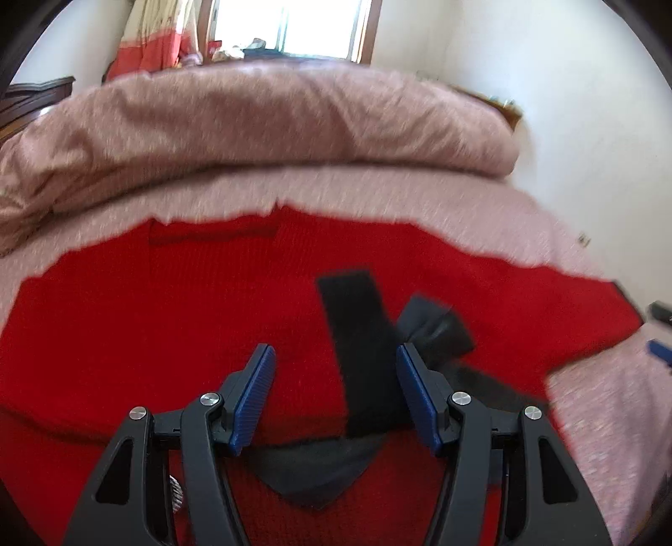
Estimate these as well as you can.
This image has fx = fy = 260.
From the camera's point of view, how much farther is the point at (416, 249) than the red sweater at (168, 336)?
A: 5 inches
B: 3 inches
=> B
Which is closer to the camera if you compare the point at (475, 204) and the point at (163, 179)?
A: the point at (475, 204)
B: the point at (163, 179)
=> B
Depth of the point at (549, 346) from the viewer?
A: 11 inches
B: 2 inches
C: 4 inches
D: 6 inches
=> D
